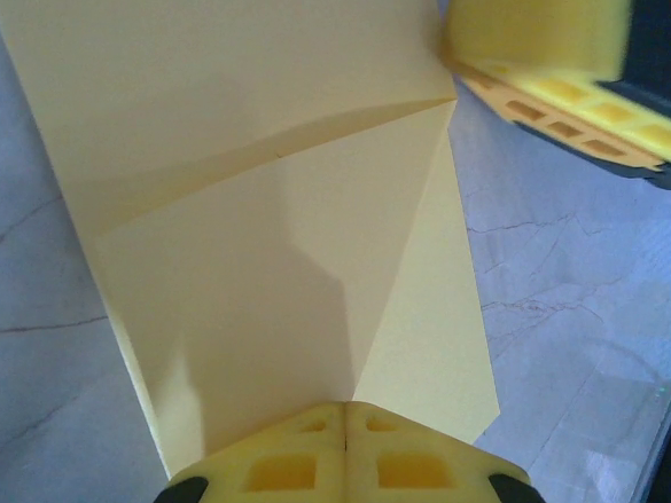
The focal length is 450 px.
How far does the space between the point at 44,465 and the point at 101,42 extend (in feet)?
0.20

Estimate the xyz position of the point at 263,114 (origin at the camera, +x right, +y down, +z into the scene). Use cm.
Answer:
(-1.3, -2.5, 8.3)

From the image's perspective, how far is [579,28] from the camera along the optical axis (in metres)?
0.08

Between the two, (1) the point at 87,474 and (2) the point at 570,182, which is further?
(2) the point at 570,182

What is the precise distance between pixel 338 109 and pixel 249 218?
0.03 m

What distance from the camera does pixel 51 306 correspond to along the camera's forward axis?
0.06 m

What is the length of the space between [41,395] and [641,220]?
27.3 cm

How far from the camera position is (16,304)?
0.06m

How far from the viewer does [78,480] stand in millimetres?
65

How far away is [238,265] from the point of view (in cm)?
7.9

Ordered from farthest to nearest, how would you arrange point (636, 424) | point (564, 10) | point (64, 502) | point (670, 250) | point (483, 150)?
point (670, 250) > point (636, 424) > point (483, 150) > point (564, 10) > point (64, 502)

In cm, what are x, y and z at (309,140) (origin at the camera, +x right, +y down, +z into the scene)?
(-0.5, -2.2, 9.0)

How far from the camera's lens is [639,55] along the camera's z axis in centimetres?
8.0

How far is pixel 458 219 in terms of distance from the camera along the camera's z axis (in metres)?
0.12

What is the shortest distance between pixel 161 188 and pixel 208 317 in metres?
0.02

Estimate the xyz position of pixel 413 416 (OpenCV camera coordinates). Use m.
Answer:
(0.020, 0.041, 0.112)

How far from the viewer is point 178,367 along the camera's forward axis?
2.87 inches

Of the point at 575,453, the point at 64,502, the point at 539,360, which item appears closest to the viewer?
the point at 64,502

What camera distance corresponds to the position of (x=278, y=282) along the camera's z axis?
0.278ft

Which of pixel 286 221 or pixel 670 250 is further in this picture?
pixel 670 250

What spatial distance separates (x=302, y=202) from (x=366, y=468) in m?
0.05

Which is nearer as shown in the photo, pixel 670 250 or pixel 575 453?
pixel 575 453

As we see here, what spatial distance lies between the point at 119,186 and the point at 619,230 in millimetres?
224
